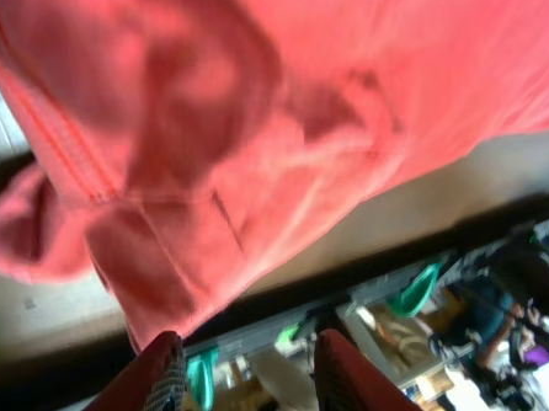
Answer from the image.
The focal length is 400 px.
The separation between the fingertips and the red cloth located at column 223, row 148 measures 7 cm.
